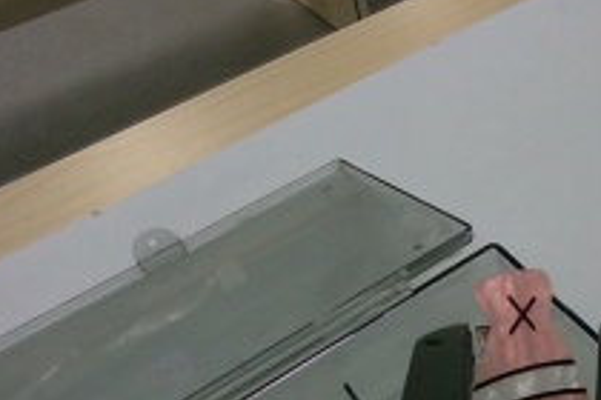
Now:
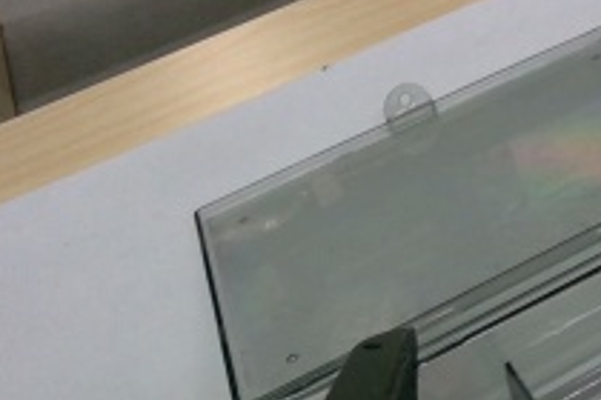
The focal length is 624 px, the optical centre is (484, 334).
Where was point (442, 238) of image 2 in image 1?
[166, 372]
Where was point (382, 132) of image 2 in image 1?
[132, 274]
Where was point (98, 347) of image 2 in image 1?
out of view
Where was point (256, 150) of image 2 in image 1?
[16, 299]
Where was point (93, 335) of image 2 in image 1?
out of view
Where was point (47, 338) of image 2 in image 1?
out of view
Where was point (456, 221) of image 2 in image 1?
[182, 354]
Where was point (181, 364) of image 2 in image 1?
out of view
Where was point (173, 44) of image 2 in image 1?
[66, 155]
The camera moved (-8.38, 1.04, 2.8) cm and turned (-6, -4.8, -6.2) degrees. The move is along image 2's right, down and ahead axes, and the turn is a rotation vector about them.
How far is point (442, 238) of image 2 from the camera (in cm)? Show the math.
Match in image 1: (166, 372)
Lens distortion: small
Without the rotation = (166, 372) rotated by (6, 4.8, 6.2) degrees = (230, 276)
Shift in x = 230 − 442 = -212 px
Pixels from centre = 230 − 484 = -254 px
Depth = (focal length × move right − pixels from centre × move ahead) / shift = (624 × (-8.38) − (-254) × 2.8) / (-212) = (-5229.12 − (-711.2)) / (-212) = -4517.92 / (-212) = 21.3 cm
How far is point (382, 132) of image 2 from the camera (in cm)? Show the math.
Match in image 1: (132, 274)
Lens distortion: small
Without the rotation = (132, 274) rotated by (6, 4.8, 6.2) degrees = (204, 177)
Shift in x = 204 − 382 = -178 px
Pixels from centre = 204 − 484 = -280 px
Depth = (focal length × move right − pixels from centre × move ahead) / shift = (624 × (-8.38) − (-280) × 2.8) / (-178) = (-5229.12 − (-784)) / (-178) = -4445.12 / (-178) = 25.0 cm
